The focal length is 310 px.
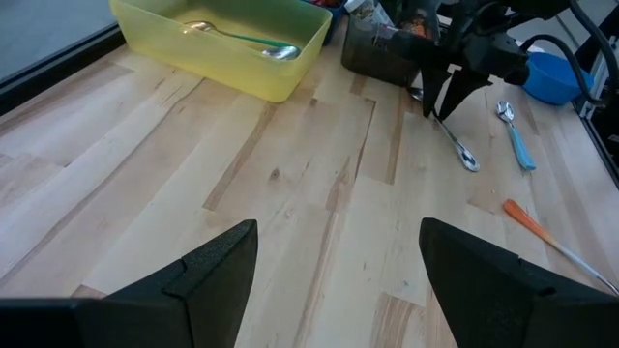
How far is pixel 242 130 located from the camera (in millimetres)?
366

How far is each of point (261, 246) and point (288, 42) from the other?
38.1 cm

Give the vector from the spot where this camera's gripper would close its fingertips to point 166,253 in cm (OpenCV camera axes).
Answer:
(-12.9, 4.4, 14.6)

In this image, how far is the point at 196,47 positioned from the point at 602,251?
532 millimetres

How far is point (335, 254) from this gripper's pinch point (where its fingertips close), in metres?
0.18

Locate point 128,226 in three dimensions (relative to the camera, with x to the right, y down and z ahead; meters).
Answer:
(-0.156, 0.042, 0.264)

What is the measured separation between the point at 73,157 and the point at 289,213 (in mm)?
214

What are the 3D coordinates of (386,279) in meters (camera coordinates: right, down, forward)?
(0.066, 0.092, 0.279)

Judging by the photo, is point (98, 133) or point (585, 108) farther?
point (585, 108)

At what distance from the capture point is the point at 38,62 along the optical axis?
35.0 centimetres

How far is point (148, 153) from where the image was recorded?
0.32 meters

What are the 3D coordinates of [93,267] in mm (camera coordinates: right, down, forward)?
(-168, 69, 238)

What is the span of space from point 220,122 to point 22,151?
0.18 metres

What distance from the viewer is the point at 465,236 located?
0.291 ft

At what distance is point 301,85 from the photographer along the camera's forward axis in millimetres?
450

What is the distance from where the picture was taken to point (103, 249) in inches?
9.76

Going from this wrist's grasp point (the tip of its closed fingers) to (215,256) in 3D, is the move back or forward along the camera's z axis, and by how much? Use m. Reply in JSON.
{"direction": "back", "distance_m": 0.034}

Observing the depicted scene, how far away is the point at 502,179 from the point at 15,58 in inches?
86.08

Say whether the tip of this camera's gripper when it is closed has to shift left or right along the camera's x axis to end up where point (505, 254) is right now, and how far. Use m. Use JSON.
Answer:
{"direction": "right", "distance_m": 0.038}

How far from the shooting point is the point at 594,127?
538mm

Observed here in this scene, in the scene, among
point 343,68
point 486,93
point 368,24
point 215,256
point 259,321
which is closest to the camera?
point 215,256

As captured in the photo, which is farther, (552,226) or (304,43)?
(304,43)

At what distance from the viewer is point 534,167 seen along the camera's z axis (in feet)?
1.37

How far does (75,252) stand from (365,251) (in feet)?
0.79

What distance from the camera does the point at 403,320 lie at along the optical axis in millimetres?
258

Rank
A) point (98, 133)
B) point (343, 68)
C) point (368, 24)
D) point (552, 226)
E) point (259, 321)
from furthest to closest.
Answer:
point (343, 68) > point (368, 24) > point (552, 226) > point (98, 133) > point (259, 321)

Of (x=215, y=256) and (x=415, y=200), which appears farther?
(x=415, y=200)
